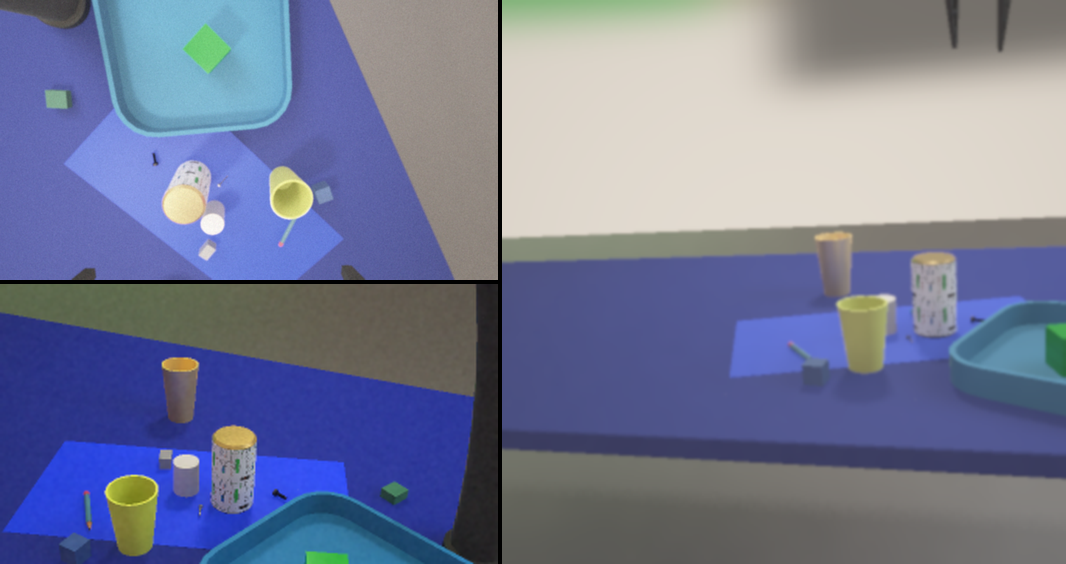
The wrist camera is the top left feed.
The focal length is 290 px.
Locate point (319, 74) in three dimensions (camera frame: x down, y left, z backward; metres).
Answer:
(-0.118, -0.128, -0.517)

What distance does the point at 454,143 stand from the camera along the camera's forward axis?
1.29 m

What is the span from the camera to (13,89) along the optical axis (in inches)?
19.34

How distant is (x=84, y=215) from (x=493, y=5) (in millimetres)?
1583

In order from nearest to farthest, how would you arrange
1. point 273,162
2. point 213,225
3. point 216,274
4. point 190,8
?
1. point 190,8
2. point 213,225
3. point 273,162
4. point 216,274

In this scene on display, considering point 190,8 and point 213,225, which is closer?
point 190,8

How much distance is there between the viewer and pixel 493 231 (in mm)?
1421

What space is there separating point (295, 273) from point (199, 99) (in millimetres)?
417

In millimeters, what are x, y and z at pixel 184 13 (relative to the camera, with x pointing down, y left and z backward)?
(-209, 107, -475)

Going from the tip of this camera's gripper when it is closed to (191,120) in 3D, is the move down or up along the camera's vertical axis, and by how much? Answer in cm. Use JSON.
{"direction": "up", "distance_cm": 9.3}

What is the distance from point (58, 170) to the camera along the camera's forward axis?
0.53 metres

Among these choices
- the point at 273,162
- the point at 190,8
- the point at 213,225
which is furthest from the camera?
the point at 273,162

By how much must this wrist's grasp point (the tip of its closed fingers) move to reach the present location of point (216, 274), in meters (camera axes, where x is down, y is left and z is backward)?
(0.226, 0.055, -0.478)

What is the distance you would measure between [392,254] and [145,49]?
25.27 inches

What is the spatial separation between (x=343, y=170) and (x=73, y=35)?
53.7 cm

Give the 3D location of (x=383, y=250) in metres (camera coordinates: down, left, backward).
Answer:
(0.238, -0.288, -0.618)

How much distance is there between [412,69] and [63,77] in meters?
1.23

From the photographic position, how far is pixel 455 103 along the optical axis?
1.25m

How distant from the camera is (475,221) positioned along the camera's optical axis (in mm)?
1400

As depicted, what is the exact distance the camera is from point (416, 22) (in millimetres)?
1153

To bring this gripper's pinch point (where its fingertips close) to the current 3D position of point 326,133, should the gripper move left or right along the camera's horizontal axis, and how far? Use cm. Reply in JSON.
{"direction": "right", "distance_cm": 16.1}

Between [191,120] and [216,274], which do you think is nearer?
[191,120]

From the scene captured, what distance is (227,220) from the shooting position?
57.7cm

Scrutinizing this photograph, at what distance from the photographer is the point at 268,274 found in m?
0.61

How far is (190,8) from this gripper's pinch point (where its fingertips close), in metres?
0.45

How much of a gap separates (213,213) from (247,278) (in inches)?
7.94
